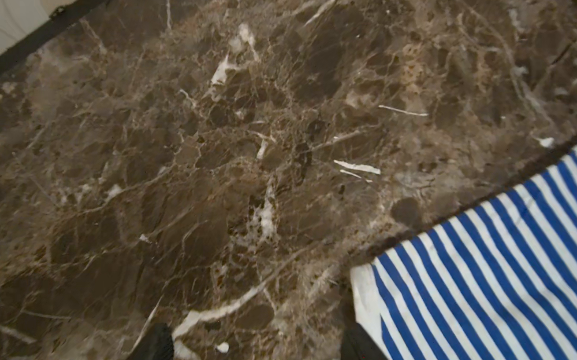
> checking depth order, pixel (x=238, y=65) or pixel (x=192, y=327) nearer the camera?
Pixel (x=192, y=327).
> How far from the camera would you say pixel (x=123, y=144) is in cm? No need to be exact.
17 cm.
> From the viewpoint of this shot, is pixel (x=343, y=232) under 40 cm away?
Yes.
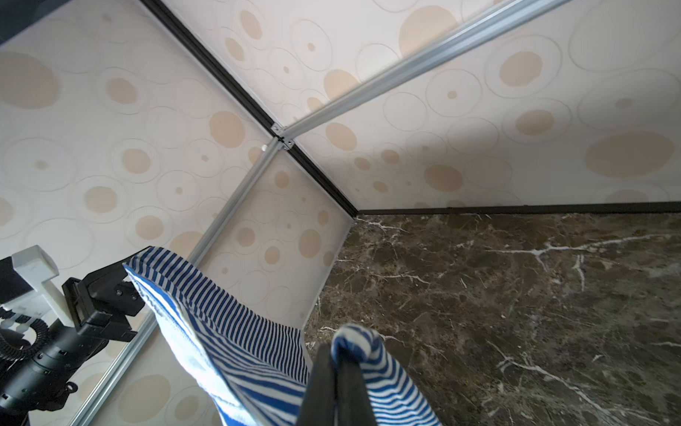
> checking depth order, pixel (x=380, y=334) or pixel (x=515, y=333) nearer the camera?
Pixel (x=515, y=333).
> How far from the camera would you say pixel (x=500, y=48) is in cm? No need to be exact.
41 cm.
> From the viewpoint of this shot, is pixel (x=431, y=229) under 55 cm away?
No.
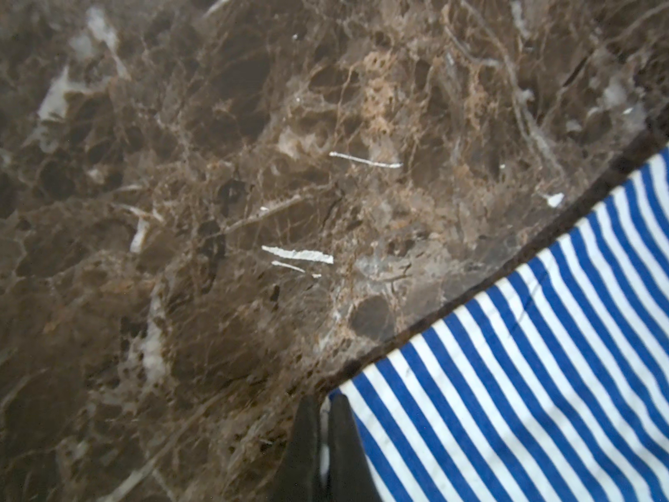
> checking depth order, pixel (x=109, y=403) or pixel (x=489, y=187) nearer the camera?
Pixel (x=109, y=403).
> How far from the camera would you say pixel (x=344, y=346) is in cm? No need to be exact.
10 cm.
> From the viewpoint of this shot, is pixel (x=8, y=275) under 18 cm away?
Yes.
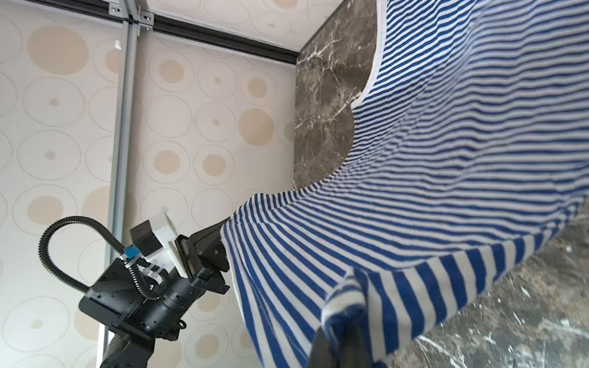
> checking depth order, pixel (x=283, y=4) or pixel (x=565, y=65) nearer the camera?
Pixel (x=565, y=65).
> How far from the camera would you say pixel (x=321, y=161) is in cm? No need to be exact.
68 cm.
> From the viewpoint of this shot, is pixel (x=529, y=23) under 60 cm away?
Yes.
